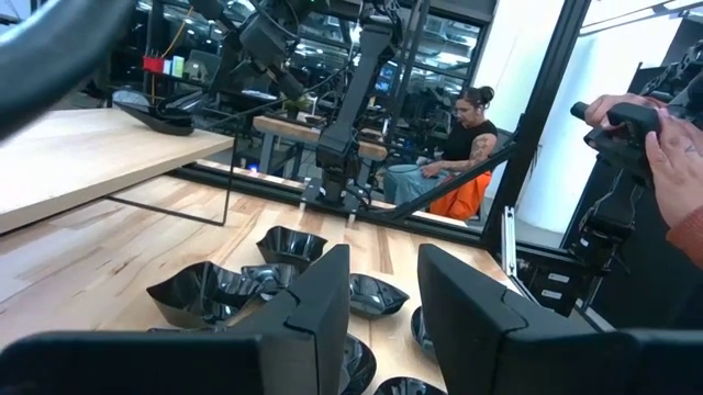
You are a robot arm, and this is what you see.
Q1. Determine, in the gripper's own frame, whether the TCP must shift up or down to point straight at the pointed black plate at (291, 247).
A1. down

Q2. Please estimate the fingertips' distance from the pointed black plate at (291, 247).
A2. 421 mm

